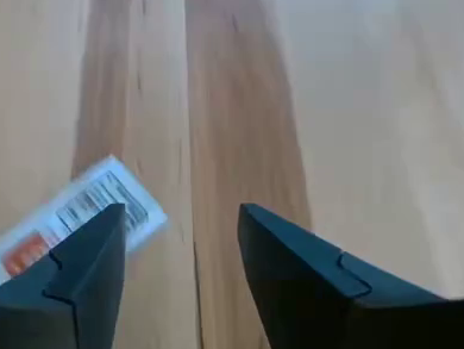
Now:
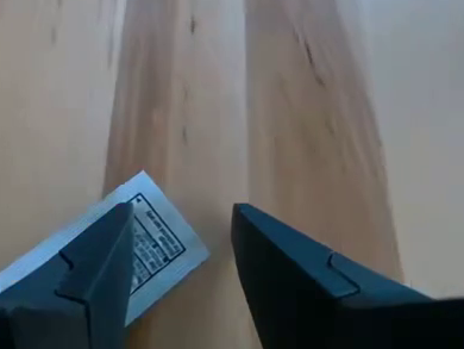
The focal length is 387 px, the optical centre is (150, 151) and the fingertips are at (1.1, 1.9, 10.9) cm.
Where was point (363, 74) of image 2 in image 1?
[279, 51]
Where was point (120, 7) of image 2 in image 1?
out of view
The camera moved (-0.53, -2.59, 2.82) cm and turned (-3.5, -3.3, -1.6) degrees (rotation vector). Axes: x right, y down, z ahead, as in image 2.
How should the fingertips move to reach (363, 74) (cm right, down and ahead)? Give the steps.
Match in image 1: (279, 51)
Lens distortion: small
Corrected for the turn = (279, 51) rotated by (3.5, 3.3, 1.6) degrees = (310, 27)
Disparity in x = 310 - 363 = -53 px
Pixels from centre = 310 - 150 = 160 px
Depth = (focal length * move right - pixels from centre * move ahead) / disparity = (387 * (-0.53) - 160 * 2.82) / (-53) = (-205.11 - 451.2) / (-53) = -656.31 / (-53) = 12.4 cm
Right of the camera = (x - centre x) * depth / focal length = (363 - 150) * 12.4 / 387 = 6.8 cm
Down from the camera = (y - centre y) * depth / focal length = (74 - 151) * 12.4 / 387 = -2.5 cm
Offset = (right, down, depth) - fingertips = (6.8, -2.5, 12.4) - (1.1, 1.9, 10.9) = (5.7, -4.4, 1.5) cm
Between the fingers? no
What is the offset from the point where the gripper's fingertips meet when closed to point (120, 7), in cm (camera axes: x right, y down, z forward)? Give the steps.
Match in image 1: out of view, so can't triangulate
Depth by eye ~ 12.1 cm
Right of the camera = (x - centre x) * depth / focal length = (120 - 150) * 12.1 / 387 = -0.9 cm
Down from the camera = (y - centre y) * depth / focal length = (7 - 151) * 12.1 / 387 = -4.5 cm
Offset = (right, down, depth) - fingertips = (-0.9, -4.5, 12.1) - (1.1, 1.9, 10.9) = (-2.0, -6.4, 1.2) cm
Between the fingers? no
